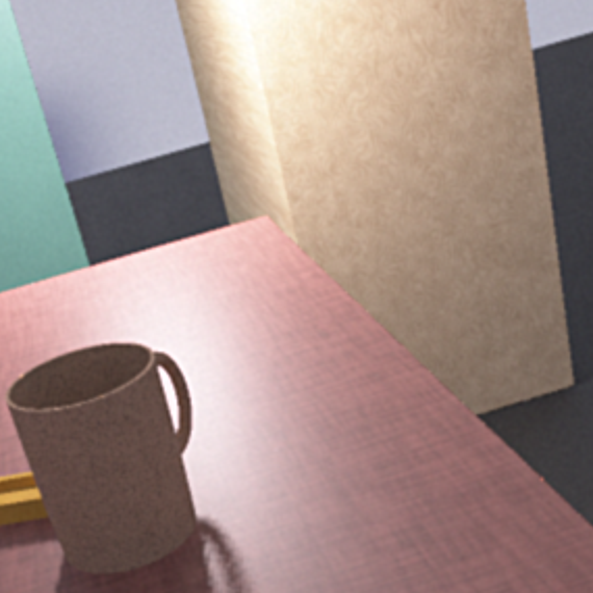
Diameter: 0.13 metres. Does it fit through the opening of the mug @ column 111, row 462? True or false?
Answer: false
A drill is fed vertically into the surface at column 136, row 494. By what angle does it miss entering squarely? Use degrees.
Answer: around 88°
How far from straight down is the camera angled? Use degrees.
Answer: around 71°
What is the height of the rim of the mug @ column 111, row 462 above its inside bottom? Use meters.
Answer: around 0.11 metres
